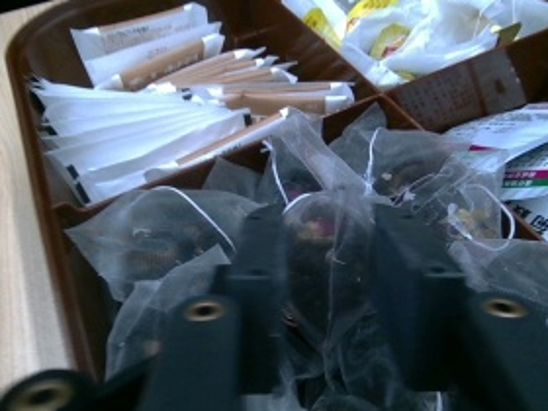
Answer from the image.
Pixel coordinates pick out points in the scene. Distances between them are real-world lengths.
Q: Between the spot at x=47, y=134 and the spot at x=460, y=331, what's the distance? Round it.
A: About 15 centimetres.
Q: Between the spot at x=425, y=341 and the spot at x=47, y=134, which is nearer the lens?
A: The spot at x=425, y=341.
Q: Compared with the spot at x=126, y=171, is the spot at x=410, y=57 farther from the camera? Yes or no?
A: Yes.
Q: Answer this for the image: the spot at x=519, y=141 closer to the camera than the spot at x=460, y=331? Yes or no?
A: No.
